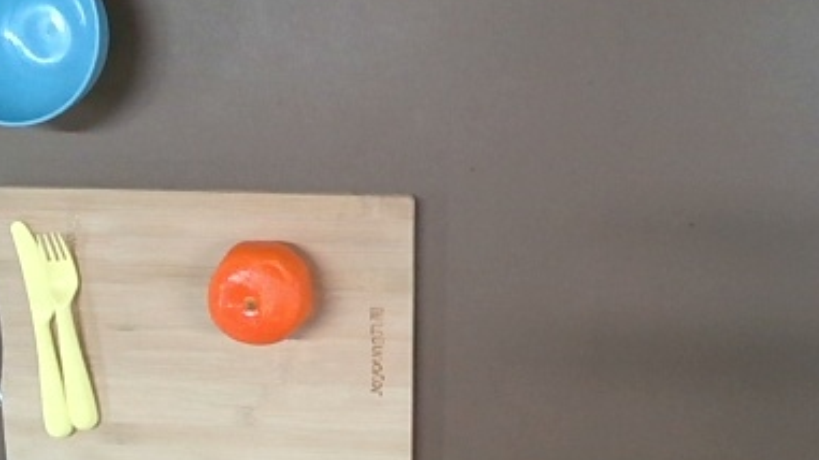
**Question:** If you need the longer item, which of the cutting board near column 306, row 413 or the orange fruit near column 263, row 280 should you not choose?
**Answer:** The orange fruit

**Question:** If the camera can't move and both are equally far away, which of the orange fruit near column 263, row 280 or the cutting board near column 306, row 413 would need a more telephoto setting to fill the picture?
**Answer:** The orange fruit

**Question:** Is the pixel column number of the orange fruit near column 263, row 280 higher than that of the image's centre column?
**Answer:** No

